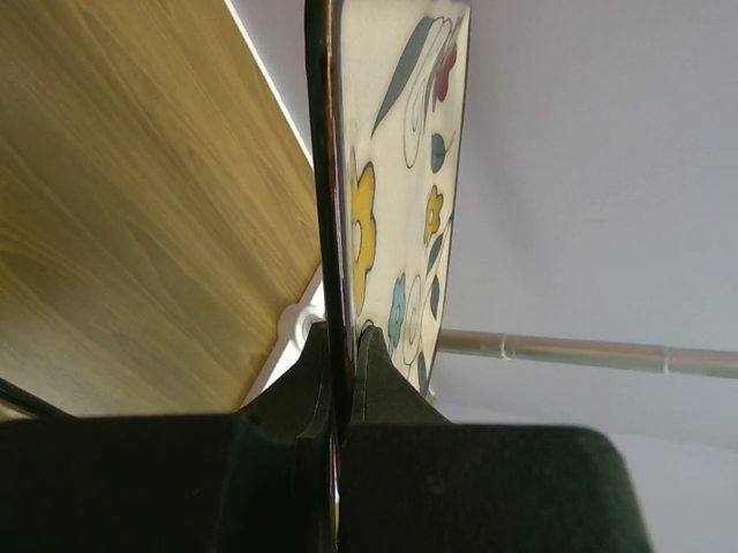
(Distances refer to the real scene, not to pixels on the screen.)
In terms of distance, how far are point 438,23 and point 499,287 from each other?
52.8 cm

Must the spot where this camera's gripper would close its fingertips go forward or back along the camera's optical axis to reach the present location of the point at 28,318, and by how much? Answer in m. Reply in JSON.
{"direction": "forward", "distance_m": 0.149}

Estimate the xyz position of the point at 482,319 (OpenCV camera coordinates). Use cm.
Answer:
(17.8, 6.1, 72.6)

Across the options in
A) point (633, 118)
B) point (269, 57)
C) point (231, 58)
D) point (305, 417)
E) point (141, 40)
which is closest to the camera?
point (305, 417)

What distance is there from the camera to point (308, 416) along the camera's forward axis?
78 millimetres

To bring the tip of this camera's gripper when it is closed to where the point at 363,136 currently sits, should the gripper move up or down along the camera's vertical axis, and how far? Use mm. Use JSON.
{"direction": "up", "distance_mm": 53}

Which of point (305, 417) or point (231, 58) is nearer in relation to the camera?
point (305, 417)

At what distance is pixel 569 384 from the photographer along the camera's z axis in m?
0.787

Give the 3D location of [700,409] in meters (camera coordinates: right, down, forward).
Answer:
(0.529, 0.205, 0.718)

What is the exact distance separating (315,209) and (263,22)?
0.215m

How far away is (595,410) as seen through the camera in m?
0.826

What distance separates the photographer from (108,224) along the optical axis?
0.345 meters

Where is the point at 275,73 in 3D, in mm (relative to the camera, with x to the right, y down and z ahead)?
(-107, -231, 496)

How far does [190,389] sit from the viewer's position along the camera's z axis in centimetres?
41.7

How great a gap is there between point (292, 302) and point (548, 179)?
32.4 centimetres

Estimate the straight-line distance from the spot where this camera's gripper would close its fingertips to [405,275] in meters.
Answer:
0.039

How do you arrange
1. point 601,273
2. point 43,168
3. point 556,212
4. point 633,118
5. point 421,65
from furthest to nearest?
point 601,273
point 556,212
point 633,118
point 43,168
point 421,65

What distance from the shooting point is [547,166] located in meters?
0.480

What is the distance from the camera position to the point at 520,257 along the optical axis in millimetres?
594

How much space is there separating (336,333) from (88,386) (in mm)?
320

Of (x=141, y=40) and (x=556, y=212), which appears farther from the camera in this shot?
(x=556, y=212)

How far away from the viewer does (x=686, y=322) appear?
0.583 m

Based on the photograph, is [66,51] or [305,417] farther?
[66,51]

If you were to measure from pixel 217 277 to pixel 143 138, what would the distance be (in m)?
0.140

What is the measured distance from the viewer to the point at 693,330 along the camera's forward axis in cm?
59.0

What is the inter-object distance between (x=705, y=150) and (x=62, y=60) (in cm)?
53.6

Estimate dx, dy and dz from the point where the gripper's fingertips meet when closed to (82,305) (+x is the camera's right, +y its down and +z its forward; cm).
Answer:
(-20.7, -0.1, 18.0)
